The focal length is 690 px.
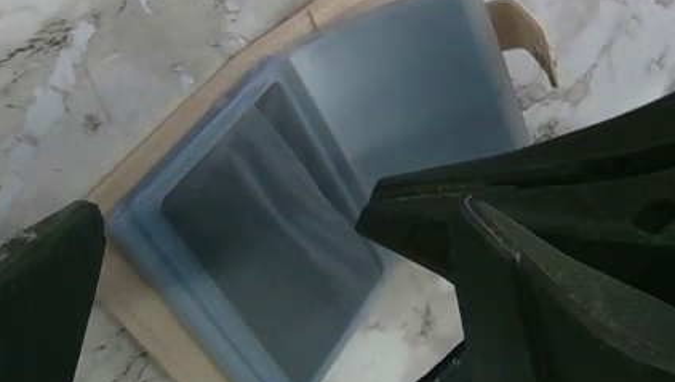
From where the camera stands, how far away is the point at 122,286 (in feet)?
0.613

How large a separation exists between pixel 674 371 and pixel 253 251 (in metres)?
0.151

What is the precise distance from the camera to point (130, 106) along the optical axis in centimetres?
18.2

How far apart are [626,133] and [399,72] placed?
0.080 meters

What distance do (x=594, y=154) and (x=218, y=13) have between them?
0.109 meters

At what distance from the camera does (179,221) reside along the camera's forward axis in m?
0.186

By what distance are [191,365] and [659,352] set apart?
0.521 ft

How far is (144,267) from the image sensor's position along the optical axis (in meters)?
0.184

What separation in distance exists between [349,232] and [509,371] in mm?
122

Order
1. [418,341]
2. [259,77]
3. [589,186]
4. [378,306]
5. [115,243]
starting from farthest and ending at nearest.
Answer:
1. [418,341]
2. [378,306]
3. [259,77]
4. [115,243]
5. [589,186]

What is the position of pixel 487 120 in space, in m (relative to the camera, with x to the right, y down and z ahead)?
(0.051, -0.024, 0.237)

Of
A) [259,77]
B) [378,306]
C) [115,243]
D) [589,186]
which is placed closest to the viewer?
[589,186]

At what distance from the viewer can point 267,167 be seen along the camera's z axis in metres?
0.206

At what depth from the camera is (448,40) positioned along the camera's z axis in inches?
8.77

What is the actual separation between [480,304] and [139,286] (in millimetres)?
102

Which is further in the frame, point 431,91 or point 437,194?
point 431,91

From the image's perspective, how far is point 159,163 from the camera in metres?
0.188

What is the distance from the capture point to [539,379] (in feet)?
0.321

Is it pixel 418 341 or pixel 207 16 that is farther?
pixel 418 341

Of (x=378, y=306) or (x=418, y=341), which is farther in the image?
(x=418, y=341)

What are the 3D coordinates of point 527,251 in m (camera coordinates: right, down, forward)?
(0.030, 0.009, 0.112)

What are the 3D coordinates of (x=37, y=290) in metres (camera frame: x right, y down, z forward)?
(-0.048, 0.016, 0.110)

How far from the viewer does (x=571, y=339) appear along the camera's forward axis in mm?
86
